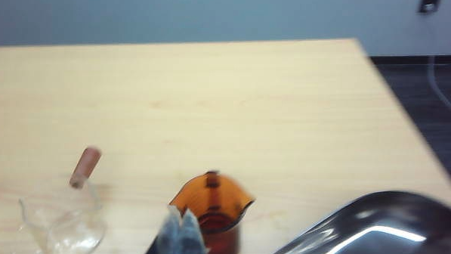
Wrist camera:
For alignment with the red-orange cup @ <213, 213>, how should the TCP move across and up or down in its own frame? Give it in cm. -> right: 1 and down: 20
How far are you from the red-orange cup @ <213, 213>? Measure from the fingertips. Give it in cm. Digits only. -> 25
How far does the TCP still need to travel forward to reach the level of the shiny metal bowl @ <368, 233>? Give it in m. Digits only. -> 0.12
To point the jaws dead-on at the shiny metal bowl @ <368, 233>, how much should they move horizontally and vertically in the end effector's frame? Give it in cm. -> right: 14 and down: 17
